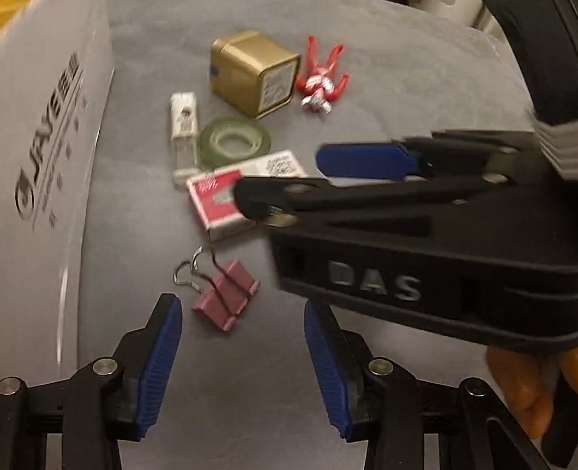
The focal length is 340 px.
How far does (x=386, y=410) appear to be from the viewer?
0.066 meters

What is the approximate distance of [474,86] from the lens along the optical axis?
36.7 cm

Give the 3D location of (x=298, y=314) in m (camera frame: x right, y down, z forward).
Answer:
(0.006, 0.042, 0.175)

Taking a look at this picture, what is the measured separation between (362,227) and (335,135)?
189 millimetres

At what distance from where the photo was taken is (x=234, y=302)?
16.4 centimetres

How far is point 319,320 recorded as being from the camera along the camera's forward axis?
104mm

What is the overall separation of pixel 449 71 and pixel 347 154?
0.322 meters

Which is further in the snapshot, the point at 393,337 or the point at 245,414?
the point at 393,337

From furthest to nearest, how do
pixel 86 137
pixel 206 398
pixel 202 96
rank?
pixel 202 96
pixel 86 137
pixel 206 398

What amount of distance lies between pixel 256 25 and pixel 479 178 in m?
0.339

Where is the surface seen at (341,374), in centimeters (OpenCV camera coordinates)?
(1.4, 3.6, 8.0)

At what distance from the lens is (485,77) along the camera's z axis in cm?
39.9

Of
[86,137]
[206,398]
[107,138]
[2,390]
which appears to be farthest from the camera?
[107,138]

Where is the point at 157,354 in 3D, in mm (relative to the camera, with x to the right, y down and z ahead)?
(-35, 34, 84)

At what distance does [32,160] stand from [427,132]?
298 mm

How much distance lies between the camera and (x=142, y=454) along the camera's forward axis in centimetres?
12.2

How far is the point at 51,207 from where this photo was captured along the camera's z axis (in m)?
0.120

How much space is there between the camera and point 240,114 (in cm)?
24.0

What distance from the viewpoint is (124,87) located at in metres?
0.236

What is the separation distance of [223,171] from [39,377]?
5.76 inches

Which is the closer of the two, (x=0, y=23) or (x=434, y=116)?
(x=0, y=23)

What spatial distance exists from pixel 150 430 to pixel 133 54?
12.20 inches

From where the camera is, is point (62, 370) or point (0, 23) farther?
point (0, 23)
